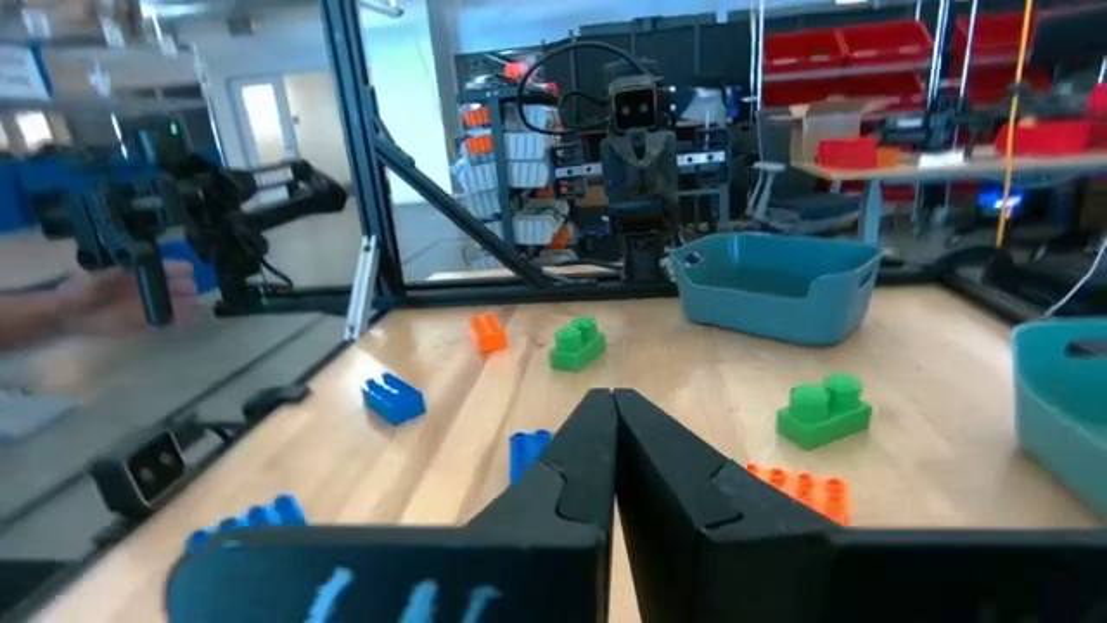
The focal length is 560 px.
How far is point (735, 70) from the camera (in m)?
3.759
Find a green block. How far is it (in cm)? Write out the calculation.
Pixel: (824, 414)
Edges: (776, 427), (861, 397)
Apparent size = sqrt((861 - 776)**2 + (427 - 397)**2) = 90 px
Actual size ~ 6.3 cm
Depth = focal length * actual size / apparent size = 560 * 6.3 / 90 = 39.2 cm
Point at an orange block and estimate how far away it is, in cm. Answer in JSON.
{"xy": [827, 487], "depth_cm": 32.4}
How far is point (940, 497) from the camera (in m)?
0.337
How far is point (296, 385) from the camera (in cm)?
57.2
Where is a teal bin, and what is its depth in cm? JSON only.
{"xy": [1059, 345], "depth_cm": 37.0}
